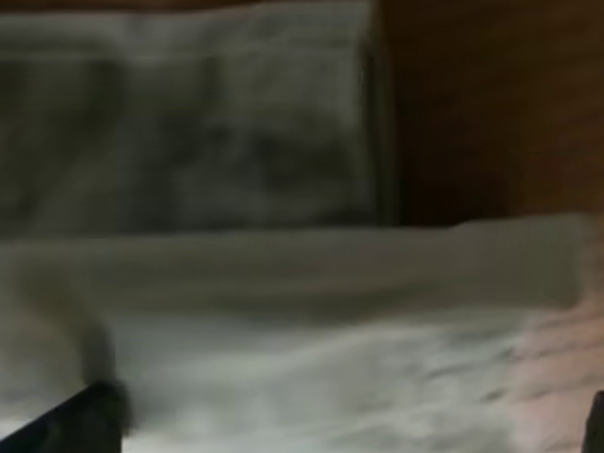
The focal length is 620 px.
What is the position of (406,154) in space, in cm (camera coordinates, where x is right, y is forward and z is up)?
(1.9, 10.8, 1.3)

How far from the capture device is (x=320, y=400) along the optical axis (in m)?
0.12

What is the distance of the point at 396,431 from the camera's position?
0.12 meters

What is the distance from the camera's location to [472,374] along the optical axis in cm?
12.0

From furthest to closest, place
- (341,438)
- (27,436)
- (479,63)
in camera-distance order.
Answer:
(341,438) → (479,63) → (27,436)

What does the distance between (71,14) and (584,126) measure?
0.09 metres

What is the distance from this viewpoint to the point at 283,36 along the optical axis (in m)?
0.10

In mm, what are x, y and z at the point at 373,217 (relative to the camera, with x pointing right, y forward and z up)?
(13, 110, 2)

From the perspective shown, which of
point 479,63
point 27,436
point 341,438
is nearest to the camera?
point 27,436

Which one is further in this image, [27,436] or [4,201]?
[4,201]

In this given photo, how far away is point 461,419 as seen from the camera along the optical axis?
0.12 meters

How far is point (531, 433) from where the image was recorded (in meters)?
0.12

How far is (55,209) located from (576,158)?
0.10 metres

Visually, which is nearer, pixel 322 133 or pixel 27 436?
pixel 27 436

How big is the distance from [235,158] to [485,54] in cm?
4.7

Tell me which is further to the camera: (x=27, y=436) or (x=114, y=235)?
(x=114, y=235)

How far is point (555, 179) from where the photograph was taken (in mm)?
106

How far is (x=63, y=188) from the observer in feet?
0.38

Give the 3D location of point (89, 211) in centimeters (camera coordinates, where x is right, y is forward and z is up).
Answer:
(-3.9, 11.8, 0.3)

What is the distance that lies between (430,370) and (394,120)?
0.05 metres

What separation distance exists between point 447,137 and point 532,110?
15mm

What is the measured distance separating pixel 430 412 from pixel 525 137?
0.06 m

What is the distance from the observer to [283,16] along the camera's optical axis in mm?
102
